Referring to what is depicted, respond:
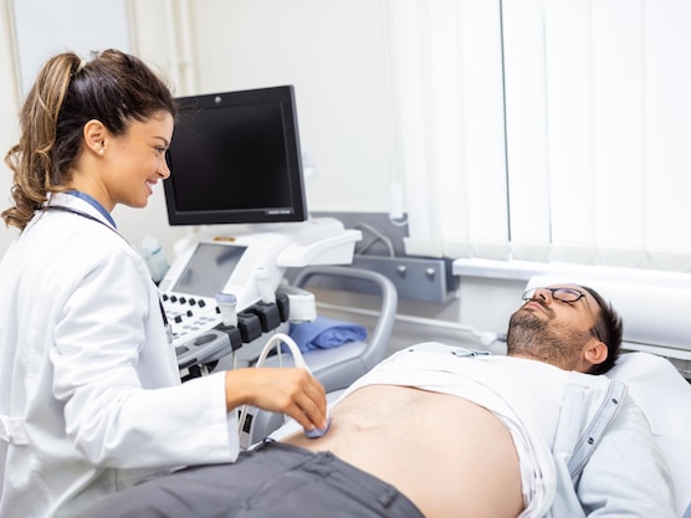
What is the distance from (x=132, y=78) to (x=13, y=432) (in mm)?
602

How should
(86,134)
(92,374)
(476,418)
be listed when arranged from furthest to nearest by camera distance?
(476,418) > (86,134) > (92,374)

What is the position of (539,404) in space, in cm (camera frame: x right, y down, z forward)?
(41, 30, 133)

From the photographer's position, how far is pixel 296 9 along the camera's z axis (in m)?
2.32

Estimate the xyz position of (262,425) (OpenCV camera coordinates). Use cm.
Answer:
(-21, 42, 161)

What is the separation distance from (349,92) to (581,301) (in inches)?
43.0

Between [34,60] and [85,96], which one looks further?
[34,60]

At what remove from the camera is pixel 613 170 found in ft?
5.60

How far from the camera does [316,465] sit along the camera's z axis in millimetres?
998

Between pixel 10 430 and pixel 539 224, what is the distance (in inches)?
56.7

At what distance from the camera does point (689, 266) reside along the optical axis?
5.34ft

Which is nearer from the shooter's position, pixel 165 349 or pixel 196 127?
pixel 165 349

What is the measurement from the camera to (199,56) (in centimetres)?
271

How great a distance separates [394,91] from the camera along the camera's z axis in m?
2.07

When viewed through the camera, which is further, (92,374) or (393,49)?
(393,49)

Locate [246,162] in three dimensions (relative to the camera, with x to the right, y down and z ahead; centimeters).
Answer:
(-31, -30, 195)

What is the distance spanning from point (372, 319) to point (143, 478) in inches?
53.7

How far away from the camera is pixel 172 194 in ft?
6.88

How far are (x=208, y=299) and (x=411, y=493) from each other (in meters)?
0.96

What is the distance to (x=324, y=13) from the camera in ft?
7.33

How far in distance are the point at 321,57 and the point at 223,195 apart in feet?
2.17

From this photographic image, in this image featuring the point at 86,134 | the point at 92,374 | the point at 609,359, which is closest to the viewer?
the point at 92,374

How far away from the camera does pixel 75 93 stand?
3.34 ft
